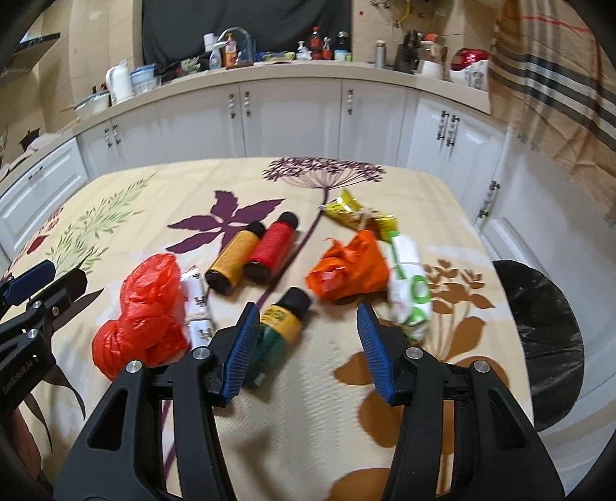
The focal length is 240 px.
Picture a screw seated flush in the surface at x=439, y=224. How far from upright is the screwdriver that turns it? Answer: Approximately 0°
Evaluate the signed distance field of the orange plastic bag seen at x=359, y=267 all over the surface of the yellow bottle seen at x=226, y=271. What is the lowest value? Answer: Approximately 48 millimetres
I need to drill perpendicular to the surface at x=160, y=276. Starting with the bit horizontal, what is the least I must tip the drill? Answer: Approximately 66°
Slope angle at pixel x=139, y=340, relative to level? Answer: Approximately 56°
